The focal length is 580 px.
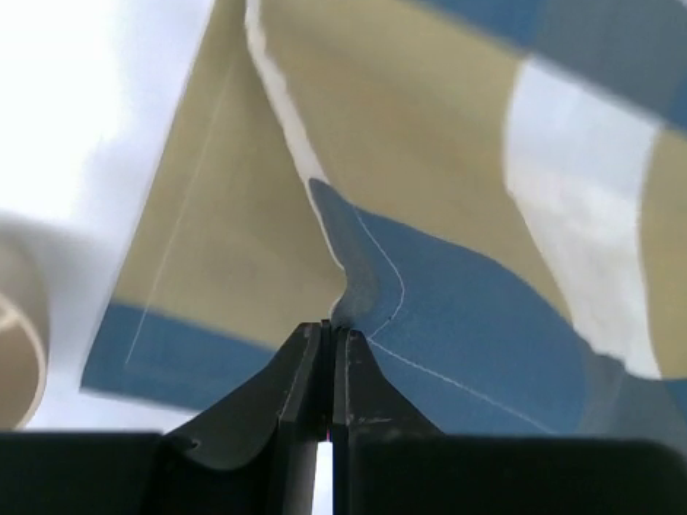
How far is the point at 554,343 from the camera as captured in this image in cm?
43.3

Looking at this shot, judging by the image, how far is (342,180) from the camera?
0.349 m

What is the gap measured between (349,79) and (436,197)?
0.094 m

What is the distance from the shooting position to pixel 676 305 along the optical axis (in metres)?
0.480

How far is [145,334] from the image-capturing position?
13.11 inches

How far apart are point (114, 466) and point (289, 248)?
320 mm

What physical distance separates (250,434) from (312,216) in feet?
0.905

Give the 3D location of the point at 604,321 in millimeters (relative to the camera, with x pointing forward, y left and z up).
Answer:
(459, -212, -52)

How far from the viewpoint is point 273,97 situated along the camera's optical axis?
12.78 inches

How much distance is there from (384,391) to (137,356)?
27.1 cm

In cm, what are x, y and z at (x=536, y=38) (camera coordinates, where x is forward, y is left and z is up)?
(37.2, -12.5, 14.2)

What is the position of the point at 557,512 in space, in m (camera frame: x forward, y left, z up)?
(0.031, -0.012, -0.014)

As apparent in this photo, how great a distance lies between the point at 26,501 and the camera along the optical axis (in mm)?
32

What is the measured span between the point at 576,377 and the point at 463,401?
0.120 metres

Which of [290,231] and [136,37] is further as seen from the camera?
[290,231]

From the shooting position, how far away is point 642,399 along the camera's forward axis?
1.608 feet

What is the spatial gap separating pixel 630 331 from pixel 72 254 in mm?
425

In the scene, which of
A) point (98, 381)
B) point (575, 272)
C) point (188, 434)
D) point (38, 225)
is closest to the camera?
point (188, 434)

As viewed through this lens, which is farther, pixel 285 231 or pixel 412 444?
pixel 285 231

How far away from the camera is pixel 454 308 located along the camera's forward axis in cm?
38.5

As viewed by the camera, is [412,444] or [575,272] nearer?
[412,444]

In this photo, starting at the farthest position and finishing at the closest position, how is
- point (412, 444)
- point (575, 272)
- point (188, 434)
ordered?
point (575, 272)
point (188, 434)
point (412, 444)

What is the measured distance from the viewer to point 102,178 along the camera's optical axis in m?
0.305
